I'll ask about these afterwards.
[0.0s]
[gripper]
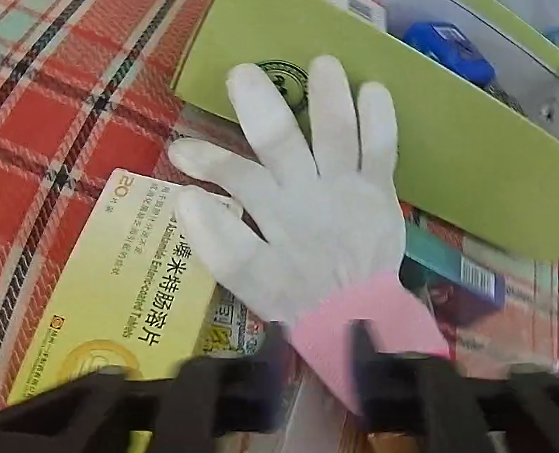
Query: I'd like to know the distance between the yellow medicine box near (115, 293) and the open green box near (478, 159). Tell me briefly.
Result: Looks like 195 mm.
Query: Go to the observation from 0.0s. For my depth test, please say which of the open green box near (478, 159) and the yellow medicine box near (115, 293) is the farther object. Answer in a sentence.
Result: The open green box is the more distant one.
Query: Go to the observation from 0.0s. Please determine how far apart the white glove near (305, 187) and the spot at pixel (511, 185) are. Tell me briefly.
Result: Straight line: 127 mm.
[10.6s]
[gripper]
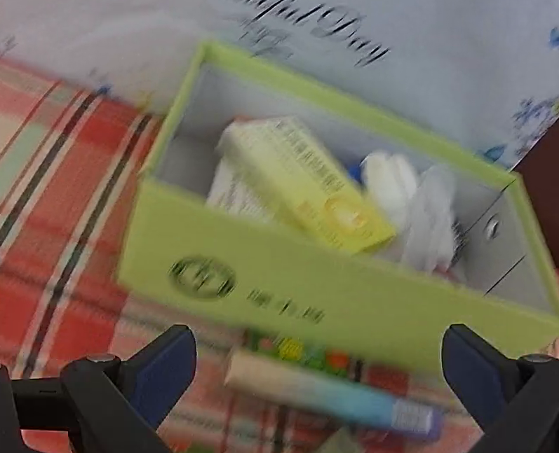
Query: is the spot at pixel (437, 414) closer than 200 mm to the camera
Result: No.
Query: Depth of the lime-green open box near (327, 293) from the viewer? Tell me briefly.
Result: Roughly 279 mm from the viewpoint.
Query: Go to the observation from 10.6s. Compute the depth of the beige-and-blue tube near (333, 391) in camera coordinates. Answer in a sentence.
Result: It's about 293 mm away.
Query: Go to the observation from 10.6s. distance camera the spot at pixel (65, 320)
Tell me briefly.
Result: Estimated at 290 mm.
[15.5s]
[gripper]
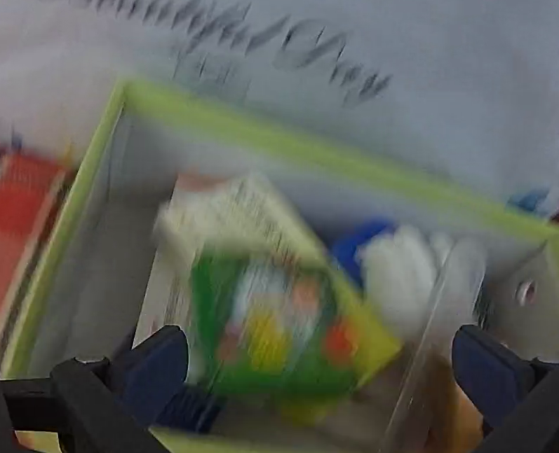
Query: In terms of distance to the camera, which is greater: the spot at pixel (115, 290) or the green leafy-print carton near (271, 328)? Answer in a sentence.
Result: The more distant is the spot at pixel (115, 290).
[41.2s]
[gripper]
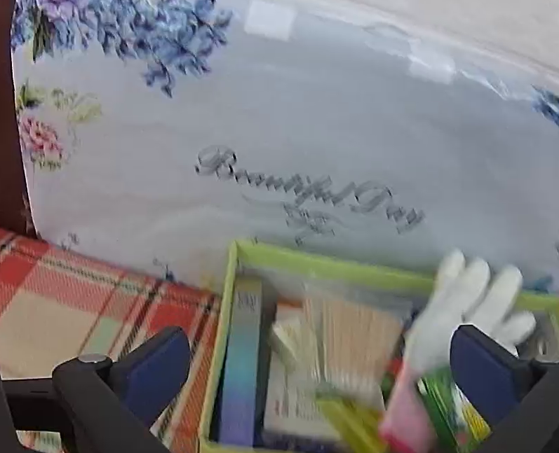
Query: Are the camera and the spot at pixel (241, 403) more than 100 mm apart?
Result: Yes.
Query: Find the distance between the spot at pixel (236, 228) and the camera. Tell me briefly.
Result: About 416 mm from the camera.
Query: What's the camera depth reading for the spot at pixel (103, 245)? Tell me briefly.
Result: Roughly 457 mm.
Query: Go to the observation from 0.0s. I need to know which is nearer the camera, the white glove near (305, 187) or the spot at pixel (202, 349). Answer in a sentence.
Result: It looks like the spot at pixel (202, 349) is nearer.
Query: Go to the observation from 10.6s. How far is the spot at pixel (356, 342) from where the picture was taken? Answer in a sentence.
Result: I'd say 317 mm.
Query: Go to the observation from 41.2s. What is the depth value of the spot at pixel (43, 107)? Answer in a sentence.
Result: I'd say 363 mm.
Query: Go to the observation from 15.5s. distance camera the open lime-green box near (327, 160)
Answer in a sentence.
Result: The camera is 265 mm from the open lime-green box near (327, 160).
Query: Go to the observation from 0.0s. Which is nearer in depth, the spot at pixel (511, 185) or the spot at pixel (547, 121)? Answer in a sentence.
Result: It looks like the spot at pixel (511, 185) is nearer.
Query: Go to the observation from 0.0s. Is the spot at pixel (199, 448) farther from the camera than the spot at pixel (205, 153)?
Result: No.
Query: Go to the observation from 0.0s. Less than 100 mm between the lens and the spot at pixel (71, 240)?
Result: No.
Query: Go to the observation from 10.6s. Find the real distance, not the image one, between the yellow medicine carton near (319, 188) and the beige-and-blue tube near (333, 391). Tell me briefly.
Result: About 129 mm.
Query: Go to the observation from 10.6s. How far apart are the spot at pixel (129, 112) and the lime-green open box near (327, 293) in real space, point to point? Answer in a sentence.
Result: My estimate is 234 mm.
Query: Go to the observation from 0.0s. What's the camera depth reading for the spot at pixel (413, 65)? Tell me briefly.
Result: Close to 223 mm.
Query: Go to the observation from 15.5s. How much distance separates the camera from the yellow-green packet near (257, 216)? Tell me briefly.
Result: 258 mm.
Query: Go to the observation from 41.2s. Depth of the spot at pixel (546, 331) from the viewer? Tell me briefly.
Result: Around 408 mm.
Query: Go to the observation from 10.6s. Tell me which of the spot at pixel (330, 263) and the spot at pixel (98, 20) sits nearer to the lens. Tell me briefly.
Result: Going with the spot at pixel (330, 263).
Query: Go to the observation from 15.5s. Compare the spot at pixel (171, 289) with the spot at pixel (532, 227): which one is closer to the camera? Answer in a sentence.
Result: The spot at pixel (171, 289) is closer to the camera.
